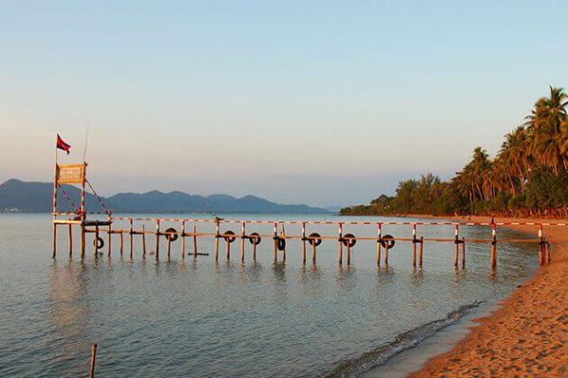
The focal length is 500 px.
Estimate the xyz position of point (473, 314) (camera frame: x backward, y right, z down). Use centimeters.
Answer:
(-1683, 644, 425)

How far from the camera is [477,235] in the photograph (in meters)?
68.7

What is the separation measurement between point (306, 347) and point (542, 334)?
238 inches

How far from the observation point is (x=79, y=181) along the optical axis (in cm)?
3612

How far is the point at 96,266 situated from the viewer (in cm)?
3306

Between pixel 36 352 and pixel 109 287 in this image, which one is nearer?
pixel 36 352

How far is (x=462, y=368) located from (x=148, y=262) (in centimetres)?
2907

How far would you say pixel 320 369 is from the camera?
1170cm

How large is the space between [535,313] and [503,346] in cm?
429

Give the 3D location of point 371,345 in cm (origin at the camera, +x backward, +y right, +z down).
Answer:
(-1349, 238, 426)

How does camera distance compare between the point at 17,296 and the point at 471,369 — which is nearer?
the point at 471,369

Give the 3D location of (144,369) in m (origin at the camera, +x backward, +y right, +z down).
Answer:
(-11.77, -3.31, 4.30)

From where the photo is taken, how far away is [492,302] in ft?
61.8

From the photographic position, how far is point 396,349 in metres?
12.9

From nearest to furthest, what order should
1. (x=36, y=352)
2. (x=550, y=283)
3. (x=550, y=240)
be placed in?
(x=36, y=352), (x=550, y=283), (x=550, y=240)

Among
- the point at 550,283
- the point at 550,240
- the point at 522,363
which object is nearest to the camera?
the point at 522,363

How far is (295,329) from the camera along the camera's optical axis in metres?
15.6

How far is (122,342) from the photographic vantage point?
46.5ft

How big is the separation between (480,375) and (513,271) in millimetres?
20595

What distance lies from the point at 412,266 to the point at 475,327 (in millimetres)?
18595

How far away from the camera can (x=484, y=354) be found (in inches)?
443

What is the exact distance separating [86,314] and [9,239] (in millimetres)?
53067
